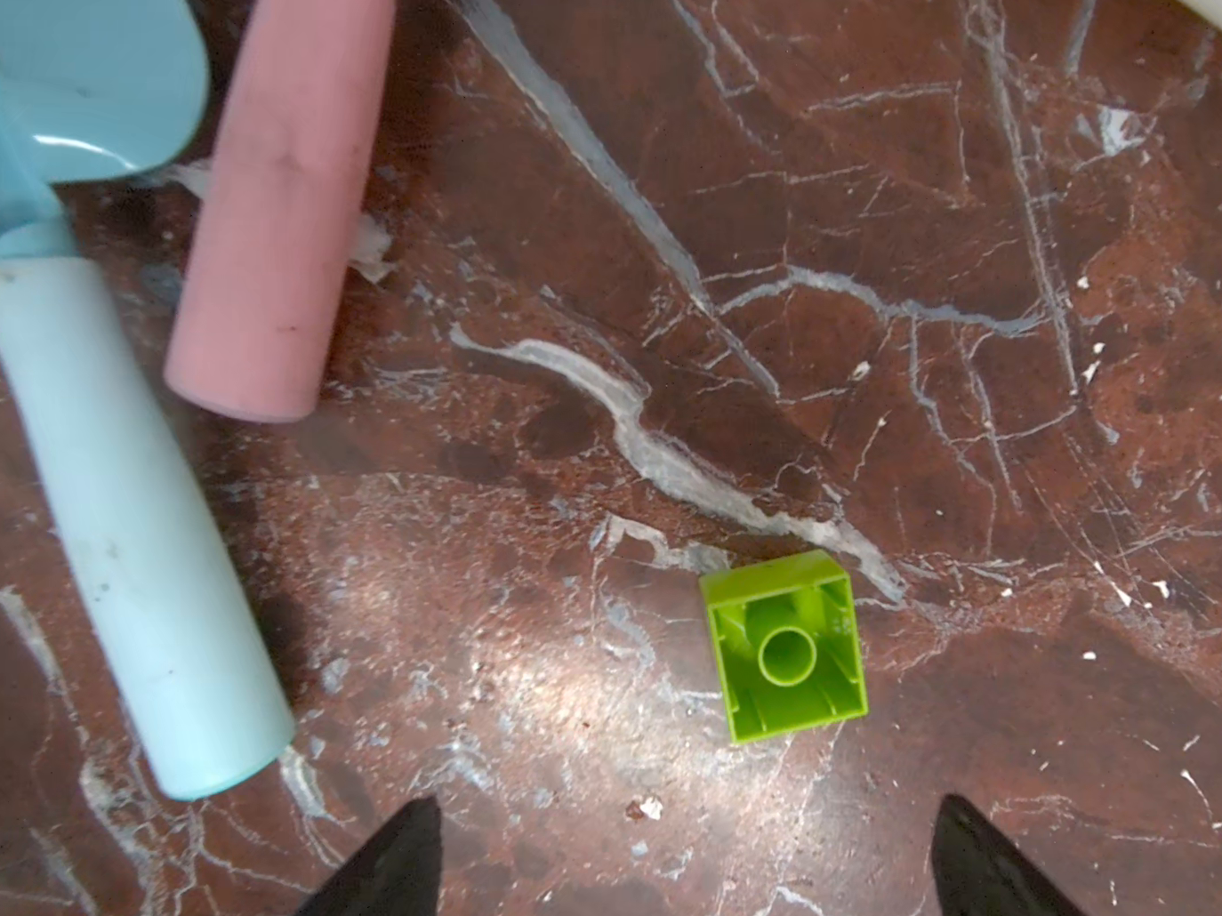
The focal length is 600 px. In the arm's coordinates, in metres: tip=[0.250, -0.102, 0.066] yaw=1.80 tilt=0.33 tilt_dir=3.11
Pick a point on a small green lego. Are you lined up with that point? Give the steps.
Small green lego: at (786, 646)
Going straight down, the gripper lands at: (657, 667)
Error right in the picture: about 0.029 m
Error up in the picture: about 0.012 m
Picture right, in the arm's axes = (cos(yaw), sin(yaw)) = (cos(1.80), sin(1.80)) = (-0.227, 0.974)
Picture up, in the arm's axes = (-sin(yaw), cos(yaw)) = (-0.974, -0.227)
Move = error right * picture right + error up * picture up = 0.029 * (-0.227, 0.974) + 0.012 * (-0.974, -0.227) = (-0.018, 0.026) m
Goal = tip + move = (0.250, -0.102) + (-0.018, 0.026) = (0.232, -0.076) m
Length of the move = sqrt((-0.018)^2 + 0.026^2) = 0.032 m
Lined up (within 0.02 m)? 0.032 >= 0.02, so no
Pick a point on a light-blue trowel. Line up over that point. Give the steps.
Light-blue trowel: at (112, 480)
Going straight down, the gripper lands at: (657, 667)
Error right in the picture: about -0.103 m
Error up in the picture: about 0.050 m
Picture right, in the arm's axes = (cos(yaw), sin(yaw)) = (cos(1.80), sin(1.80)) = (-0.227, 0.974)
Picture up, in the arm's axes = (-sin(yaw), cos(yaw)) = (-0.974, -0.227)
Move = error right * picture right + error up * picture up = -0.103 * (-0.227, 0.974) + 0.050 * (-0.974, -0.227) = (-0.025, -0.112) m
Goal = tip + move = (0.250, -0.102) + (-0.025, -0.112) = (0.225, -0.214) m
Length of the move = sqrt((-0.025)^2 + (-0.112)^2) = 0.115 m
Lined up before moving (within 0.02 m)? 0.115 >= 0.02, so no
